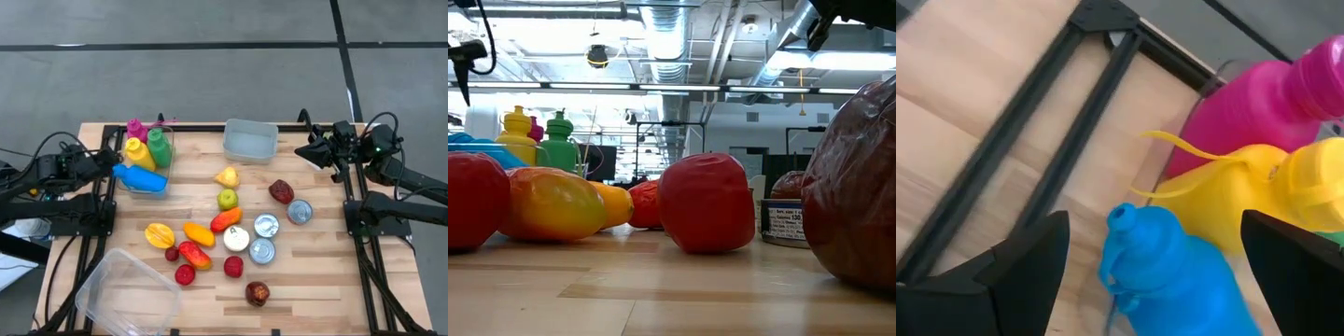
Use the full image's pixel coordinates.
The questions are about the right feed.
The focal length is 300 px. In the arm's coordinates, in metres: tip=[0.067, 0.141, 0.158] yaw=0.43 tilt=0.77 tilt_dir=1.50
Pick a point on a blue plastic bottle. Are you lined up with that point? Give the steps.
Blue plastic bottle: pixel (1172, 279)
Where the gripper would land if lowered straight down: (1118, 234)
Error right in the image ~ 0.034 m
Error up in the image ~ -0.021 m
Image right, in the arm's axes = (cos(yaw), sin(yaw)) = (cos(0.43), sin(0.43)) = (0.909, 0.417)
Image up, in the arm's axes = (-sin(yaw), cos(yaw)) = (-0.417, 0.909)
Move = error right * image right + error up * image up = 0.034 * (0.909, 0.417) + (-0.021) * (-0.417, 0.909) = (0.040, -0.005) m
New position = tip + move = (0.067, 0.141) + (0.040, -0.005) = (0.107, 0.136) m
Length of the move = sqrt(0.040**2 + (-0.005)**2) = 0.040 m
Lined up (within 0.02 m)? 0.040 >= 0.02, so no
